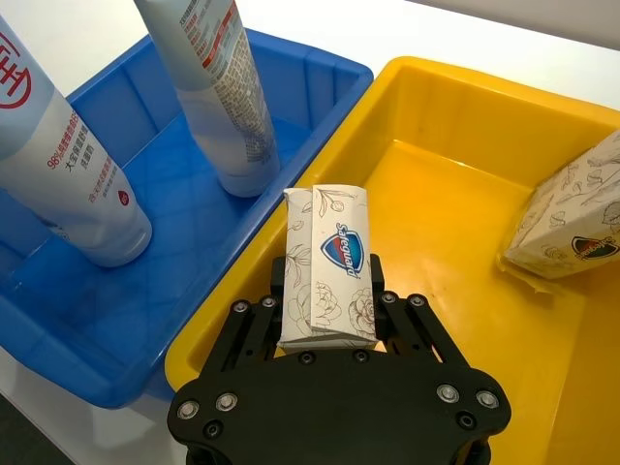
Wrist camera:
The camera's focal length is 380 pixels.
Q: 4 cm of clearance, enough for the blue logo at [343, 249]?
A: Yes.
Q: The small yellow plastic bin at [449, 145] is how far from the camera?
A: 27.1 cm.
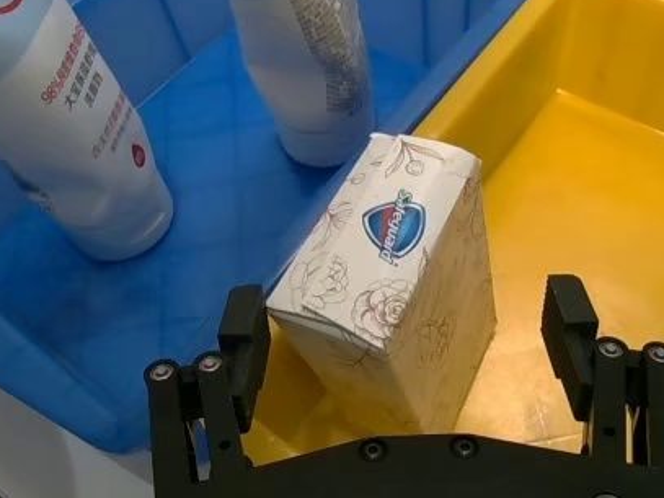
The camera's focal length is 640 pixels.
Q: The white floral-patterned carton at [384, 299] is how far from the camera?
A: 14.2 cm.
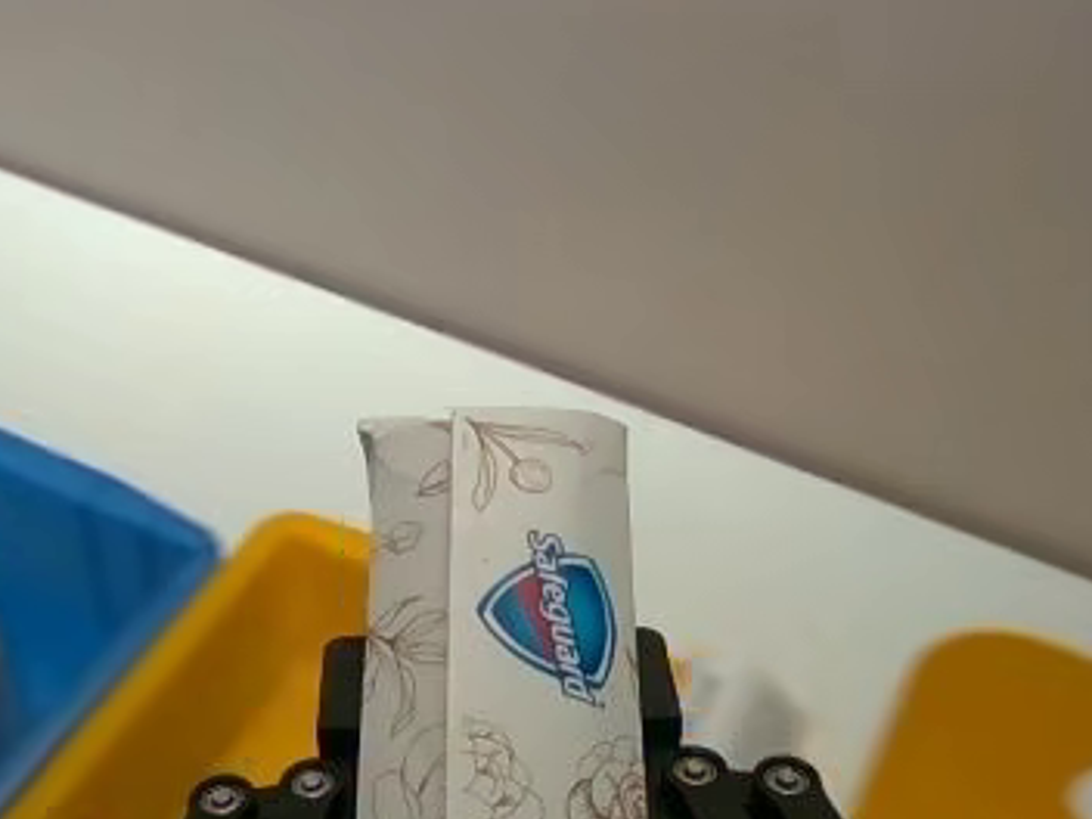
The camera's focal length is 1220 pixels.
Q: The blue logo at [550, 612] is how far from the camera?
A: 15.4 cm.
